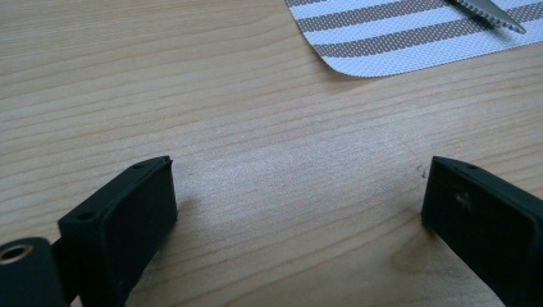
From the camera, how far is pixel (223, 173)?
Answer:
10.6 cm
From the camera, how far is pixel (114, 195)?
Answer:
6.5 cm
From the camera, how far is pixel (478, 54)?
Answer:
13.5 cm
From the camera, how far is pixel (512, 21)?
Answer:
13.8 cm
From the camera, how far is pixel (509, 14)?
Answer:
14.8 cm
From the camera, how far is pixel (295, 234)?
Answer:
9.6 cm
